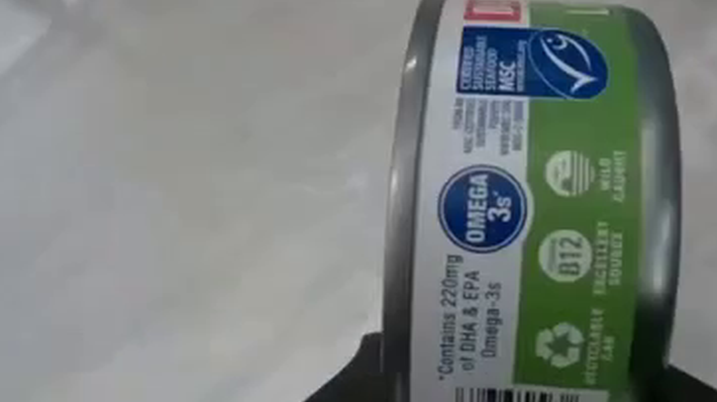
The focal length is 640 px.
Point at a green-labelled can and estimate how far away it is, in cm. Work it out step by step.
Location: (531, 234)
Opposite edges: (387, 244), (676, 260)
Size in pixels = sqrt((676 - 387)**2 + (260 - 244)**2) = 289 px
True size ~ 3.3 cm
Distance from the camera = focal length * true size / size in pixels = 640 * 3.3 / 289 = 7.3 cm
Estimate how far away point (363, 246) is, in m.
0.173
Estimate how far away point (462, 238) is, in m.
0.071
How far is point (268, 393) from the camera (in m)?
0.174
